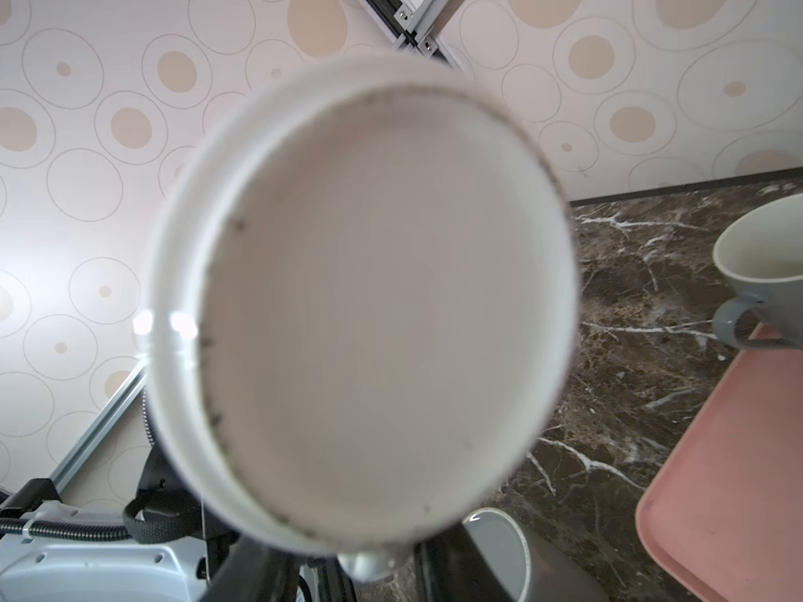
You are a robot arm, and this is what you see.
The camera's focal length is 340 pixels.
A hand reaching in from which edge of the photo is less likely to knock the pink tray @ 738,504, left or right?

left

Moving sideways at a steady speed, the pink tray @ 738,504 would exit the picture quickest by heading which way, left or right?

right

